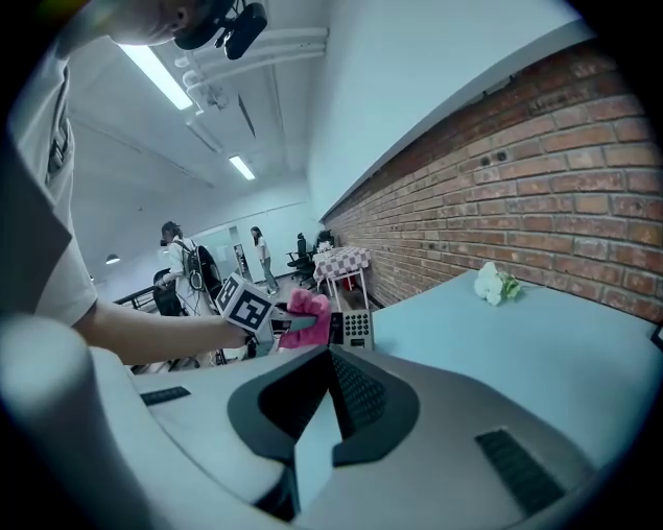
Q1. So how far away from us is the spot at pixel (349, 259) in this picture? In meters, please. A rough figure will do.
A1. 1.7 m or so.

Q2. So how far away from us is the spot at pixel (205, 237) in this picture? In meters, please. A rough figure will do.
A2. 4.0 m or so.

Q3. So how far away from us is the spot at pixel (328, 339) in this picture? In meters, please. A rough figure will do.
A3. 0.3 m or so.

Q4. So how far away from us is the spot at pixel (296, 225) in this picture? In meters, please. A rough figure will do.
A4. 4.2 m or so.

